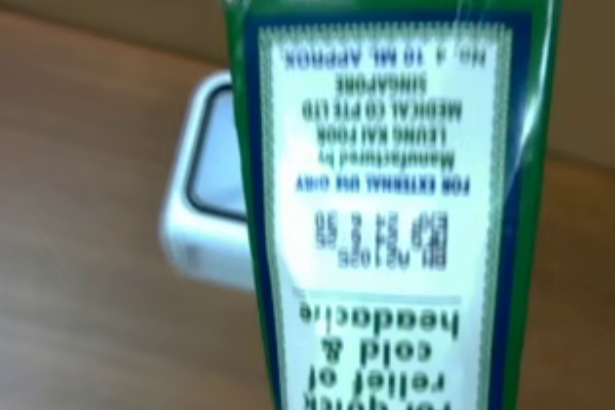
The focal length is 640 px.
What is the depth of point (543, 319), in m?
0.449
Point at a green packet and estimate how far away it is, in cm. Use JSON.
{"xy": [395, 65], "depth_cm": 5.8}
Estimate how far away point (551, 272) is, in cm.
46.2
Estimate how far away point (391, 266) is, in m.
0.061
